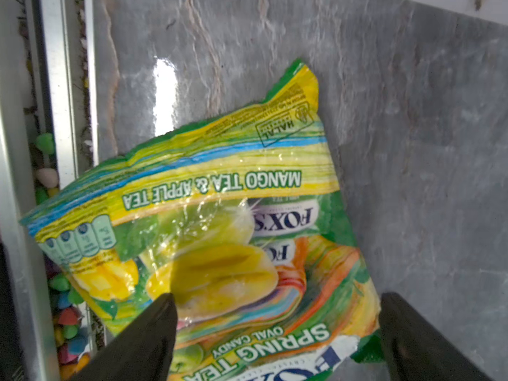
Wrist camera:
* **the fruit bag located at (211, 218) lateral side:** left
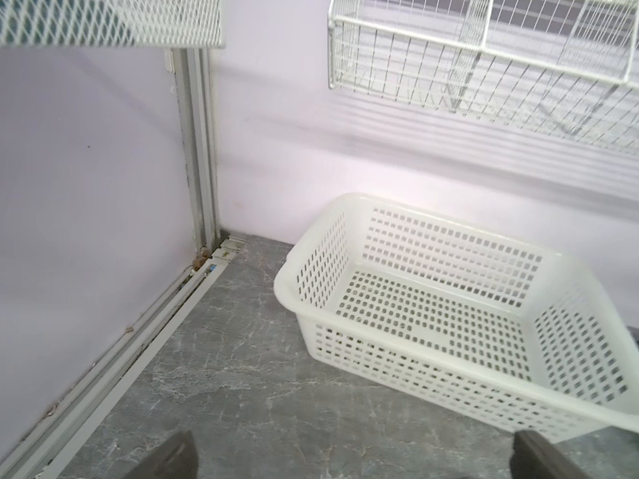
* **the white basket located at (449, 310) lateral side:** right
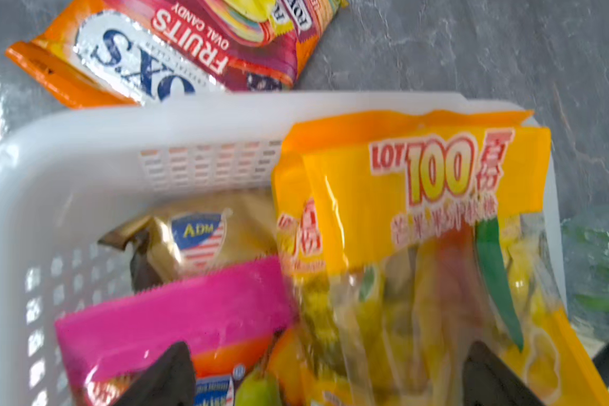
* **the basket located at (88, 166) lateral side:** left
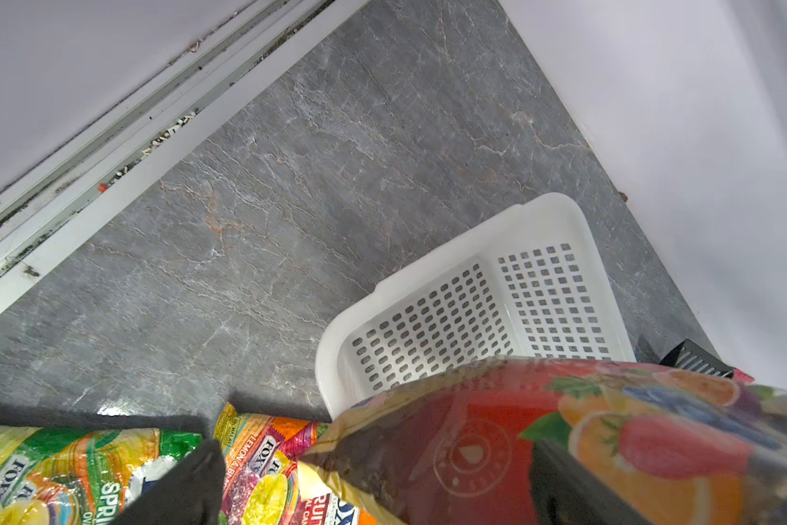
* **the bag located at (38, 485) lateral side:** left
